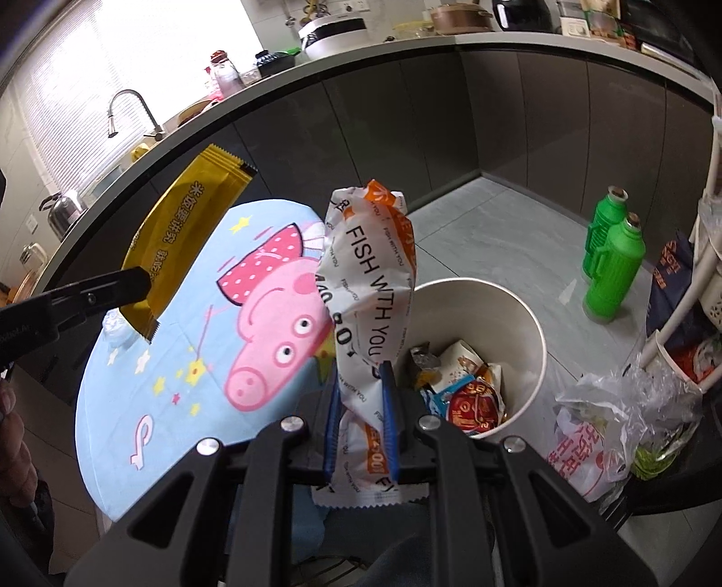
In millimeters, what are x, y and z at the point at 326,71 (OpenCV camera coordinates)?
(-125, -799, 720)

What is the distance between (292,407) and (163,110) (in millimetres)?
1516

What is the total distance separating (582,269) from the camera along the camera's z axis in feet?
2.547

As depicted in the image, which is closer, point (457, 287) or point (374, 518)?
point (457, 287)

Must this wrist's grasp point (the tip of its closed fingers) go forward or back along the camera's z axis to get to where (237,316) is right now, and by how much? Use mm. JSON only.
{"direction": "forward", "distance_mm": 132}

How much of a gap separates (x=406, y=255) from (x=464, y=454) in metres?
0.080

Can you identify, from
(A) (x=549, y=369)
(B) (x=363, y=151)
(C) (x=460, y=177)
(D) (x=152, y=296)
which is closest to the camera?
(D) (x=152, y=296)

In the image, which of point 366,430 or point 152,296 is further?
point 152,296

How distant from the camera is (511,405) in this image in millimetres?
339

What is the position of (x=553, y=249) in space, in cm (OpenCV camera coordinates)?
(73.8, -19.5, 87.5)

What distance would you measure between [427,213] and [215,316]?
115.3 centimetres

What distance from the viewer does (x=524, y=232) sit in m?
0.977

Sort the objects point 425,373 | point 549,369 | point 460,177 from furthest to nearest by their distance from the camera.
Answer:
point 460,177 > point 549,369 > point 425,373

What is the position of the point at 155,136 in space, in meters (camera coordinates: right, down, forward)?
(-0.959, -0.760, 0.847)

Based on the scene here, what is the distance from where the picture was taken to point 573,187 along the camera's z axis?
2.709ft

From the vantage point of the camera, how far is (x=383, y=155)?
3.375 feet

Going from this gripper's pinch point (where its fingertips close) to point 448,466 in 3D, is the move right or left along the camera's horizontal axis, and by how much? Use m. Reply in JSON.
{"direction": "right", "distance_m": 0.021}

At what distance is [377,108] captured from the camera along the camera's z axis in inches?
34.84

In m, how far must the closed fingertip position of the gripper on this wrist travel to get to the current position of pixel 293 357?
0.096

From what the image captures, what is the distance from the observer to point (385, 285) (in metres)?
0.113

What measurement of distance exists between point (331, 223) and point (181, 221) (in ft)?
0.272

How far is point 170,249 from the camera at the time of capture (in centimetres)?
12.5

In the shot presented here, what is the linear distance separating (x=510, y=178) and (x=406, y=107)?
624 millimetres

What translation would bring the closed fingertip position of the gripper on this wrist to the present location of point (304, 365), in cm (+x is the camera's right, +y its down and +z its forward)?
(-4.5, 1.3, 7.5)

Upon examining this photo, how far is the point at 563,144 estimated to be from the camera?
29.18 inches

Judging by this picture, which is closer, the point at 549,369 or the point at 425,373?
the point at 425,373

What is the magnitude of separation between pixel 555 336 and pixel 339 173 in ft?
3.117
